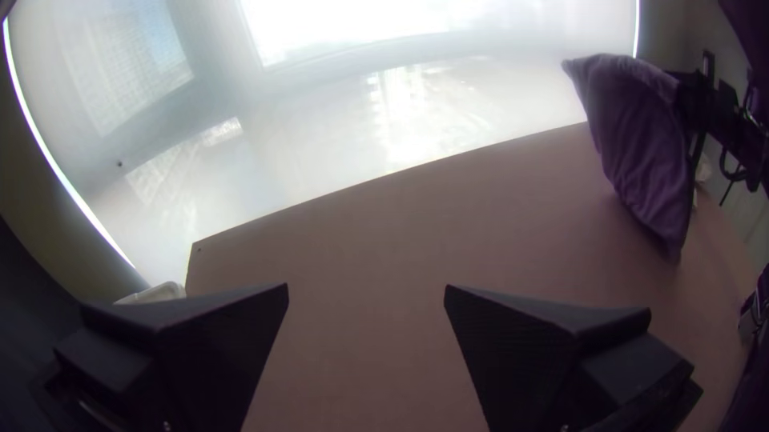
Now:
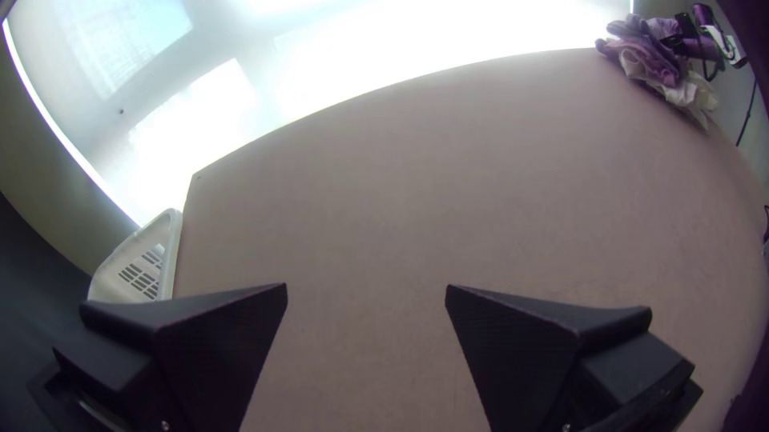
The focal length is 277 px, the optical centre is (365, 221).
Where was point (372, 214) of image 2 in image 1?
[371, 327]
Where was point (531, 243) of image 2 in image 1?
hidden
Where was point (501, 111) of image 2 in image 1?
[498, 215]
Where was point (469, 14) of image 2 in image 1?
[476, 86]
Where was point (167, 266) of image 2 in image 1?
hidden
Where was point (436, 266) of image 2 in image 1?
[425, 380]
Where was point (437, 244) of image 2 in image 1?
[428, 361]
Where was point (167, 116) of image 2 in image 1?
[165, 167]
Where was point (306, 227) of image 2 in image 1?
[310, 331]
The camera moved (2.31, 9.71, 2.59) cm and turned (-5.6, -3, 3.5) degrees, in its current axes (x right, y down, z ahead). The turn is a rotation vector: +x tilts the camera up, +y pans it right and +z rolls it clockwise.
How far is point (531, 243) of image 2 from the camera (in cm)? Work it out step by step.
In image 1: hidden, so can't triangulate
Depth ≈ 21.7 cm
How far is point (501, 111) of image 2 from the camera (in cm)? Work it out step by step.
In image 1: (498, 215)
Lens distortion: too large to triangulate
Depth ≈ 33.2 cm
